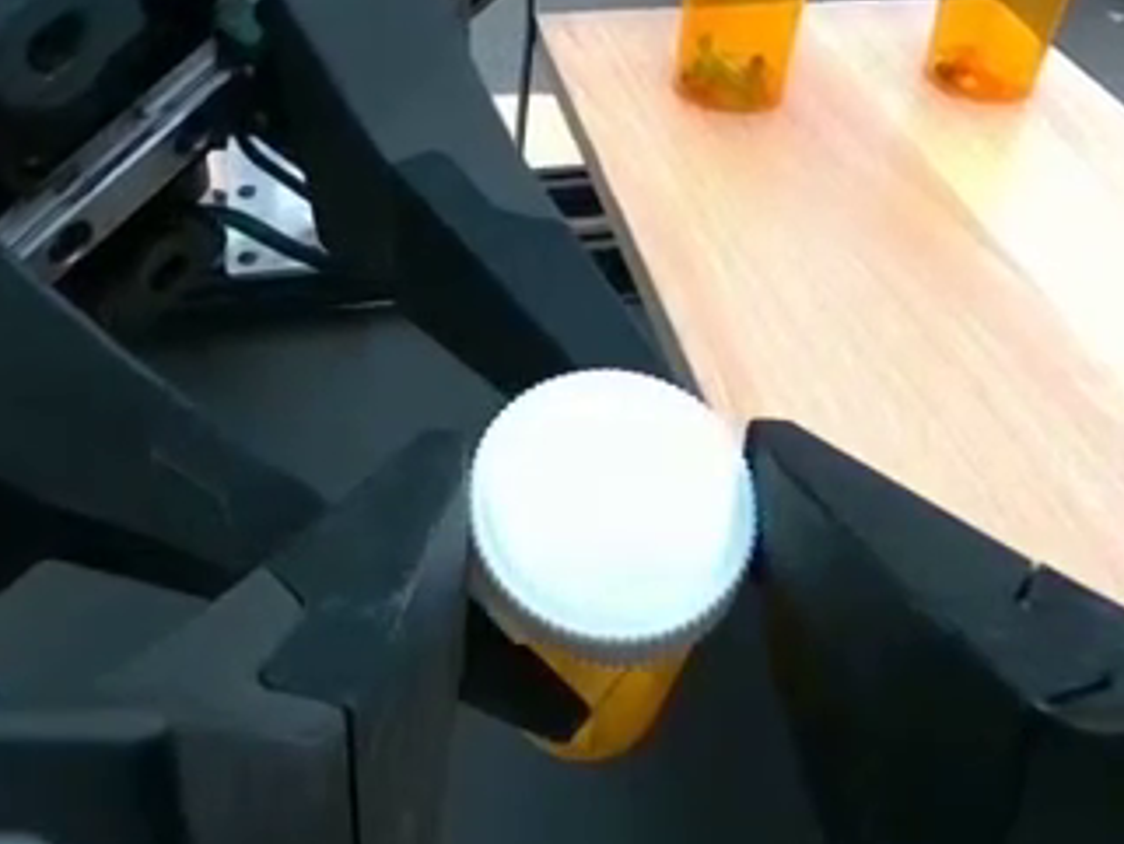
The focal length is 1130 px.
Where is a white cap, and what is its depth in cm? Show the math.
Location: (614, 516)
Edges: (612, 372), (612, 663)
Size in the image = 663 - 372 = 291 px
True size ~ 2.7 cm
Distance from the camera = focal length * true size / size in the image = 1130 * 2.7 / 291 = 10.5 cm
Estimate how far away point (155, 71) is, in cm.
14.1
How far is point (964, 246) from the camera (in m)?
0.326
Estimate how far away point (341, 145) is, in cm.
12.9
